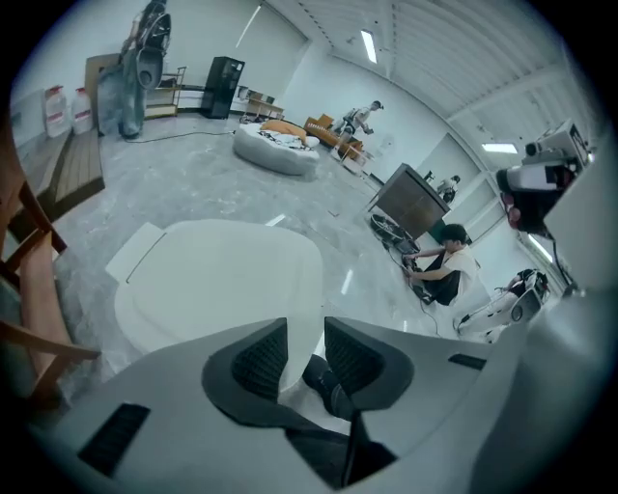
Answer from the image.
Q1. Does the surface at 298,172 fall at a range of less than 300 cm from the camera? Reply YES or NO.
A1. YES

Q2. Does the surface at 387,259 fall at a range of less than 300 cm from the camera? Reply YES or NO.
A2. YES

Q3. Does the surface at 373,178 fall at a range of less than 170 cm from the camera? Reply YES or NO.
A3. NO

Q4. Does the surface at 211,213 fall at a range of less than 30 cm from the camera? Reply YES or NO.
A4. NO

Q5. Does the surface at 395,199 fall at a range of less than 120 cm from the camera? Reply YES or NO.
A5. NO

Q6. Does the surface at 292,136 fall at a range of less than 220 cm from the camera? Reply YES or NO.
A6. YES

